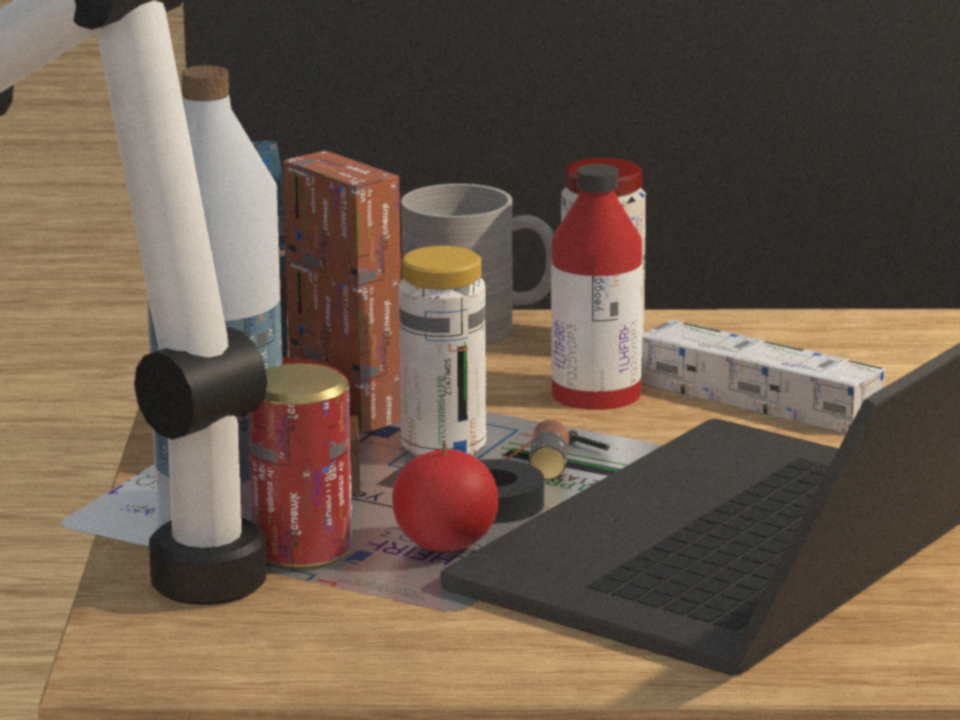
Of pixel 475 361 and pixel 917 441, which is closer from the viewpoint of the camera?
pixel 917 441

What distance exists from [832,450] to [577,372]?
0.21 metres

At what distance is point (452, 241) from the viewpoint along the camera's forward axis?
239.8 centimetres

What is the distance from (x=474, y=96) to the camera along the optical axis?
271.9 cm

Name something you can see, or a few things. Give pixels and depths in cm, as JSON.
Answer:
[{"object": "box", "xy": [757, 374], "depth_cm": 228.4}]

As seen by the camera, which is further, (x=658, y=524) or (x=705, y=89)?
(x=705, y=89)

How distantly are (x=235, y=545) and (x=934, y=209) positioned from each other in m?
0.98

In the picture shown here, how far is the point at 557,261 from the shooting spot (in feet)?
7.48

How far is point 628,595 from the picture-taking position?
1.96 m

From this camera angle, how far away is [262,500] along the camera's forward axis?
2024 mm

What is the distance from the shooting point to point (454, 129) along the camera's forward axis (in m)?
2.73

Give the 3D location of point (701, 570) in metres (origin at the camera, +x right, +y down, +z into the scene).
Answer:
(0.142, 0.135, 1.998)

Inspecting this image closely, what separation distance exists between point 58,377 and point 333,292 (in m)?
1.92

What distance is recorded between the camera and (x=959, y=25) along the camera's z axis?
268.9cm

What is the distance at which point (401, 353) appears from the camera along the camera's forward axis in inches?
86.49

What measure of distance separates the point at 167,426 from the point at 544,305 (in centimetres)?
87.5

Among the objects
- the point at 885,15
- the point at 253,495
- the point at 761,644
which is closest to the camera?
the point at 761,644

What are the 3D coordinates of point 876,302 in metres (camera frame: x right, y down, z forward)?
(0.354, -0.051, 2.778)
